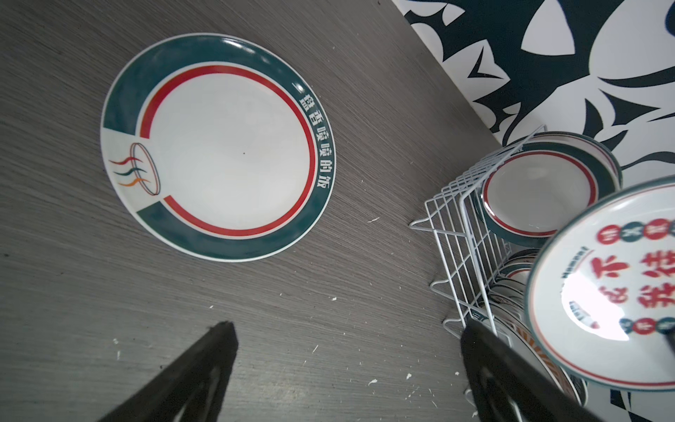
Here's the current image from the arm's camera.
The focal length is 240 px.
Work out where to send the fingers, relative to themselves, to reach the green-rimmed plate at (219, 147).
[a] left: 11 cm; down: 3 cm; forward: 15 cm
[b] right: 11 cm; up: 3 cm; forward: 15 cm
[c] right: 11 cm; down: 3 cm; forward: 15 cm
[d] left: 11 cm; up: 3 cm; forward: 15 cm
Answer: d
